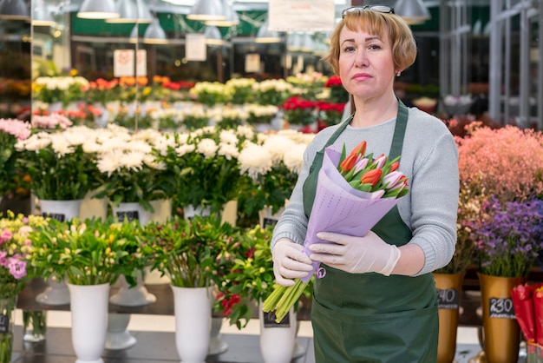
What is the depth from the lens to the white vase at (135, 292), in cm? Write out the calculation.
Opposite edges: (109, 298), (156, 298)
Actual span parallel to the image plane ≈ 21.7 cm
Span in the image = 156 - 109 = 47 px
Focal length ≈ 830 px
Distance = focal length · actual span / span in the image = 830 · 21.7 / 47 = 383.2 cm
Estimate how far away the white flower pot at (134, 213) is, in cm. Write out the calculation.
Opposite edges: (111, 208), (151, 215)
Actual span parallel to the image plane ≈ 19.0 cm
Span in the image = √((151 - 111)² + (215 - 208)²) = 41 px
Distance = focal length · actual span / span in the image = 830 · 19.0 / 41 = 384.6 cm
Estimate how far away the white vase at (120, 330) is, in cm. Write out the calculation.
Opposite edges: (119, 313), (119, 350)
Actual span parallel to the image plane ≈ 17.2 cm
Span in the image = 350 - 313 = 37 px
Distance = focal length · actual span / span in the image = 830 · 17.2 / 37 = 385.8 cm
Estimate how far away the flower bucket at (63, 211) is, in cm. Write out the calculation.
Opposite edges: (40, 210), (79, 210)
Actual span parallel to the image plane ≈ 18.6 cm
Span in the image = 79 - 40 = 39 px
Distance = focal length · actual span / span in the image = 830 · 18.6 / 39 = 395.8 cm
